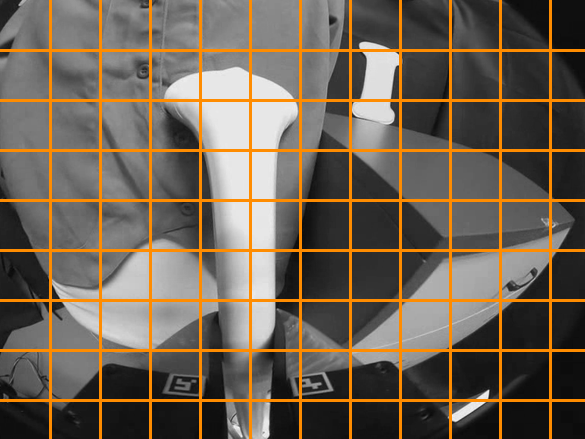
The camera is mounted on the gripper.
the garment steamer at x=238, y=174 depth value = 12.3 cm
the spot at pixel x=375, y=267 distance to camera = 13.8 cm
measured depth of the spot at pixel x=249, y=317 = 11.2 cm
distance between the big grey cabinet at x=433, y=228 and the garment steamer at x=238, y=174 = 9.8 cm
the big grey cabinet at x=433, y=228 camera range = 9.5 cm
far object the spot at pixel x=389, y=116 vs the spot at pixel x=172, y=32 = The spot at pixel x=389, y=116
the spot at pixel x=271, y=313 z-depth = 11.9 cm
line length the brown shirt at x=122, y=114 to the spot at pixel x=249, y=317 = 21.3 cm
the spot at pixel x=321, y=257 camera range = 21.9 cm
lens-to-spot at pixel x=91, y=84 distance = 13.7 cm
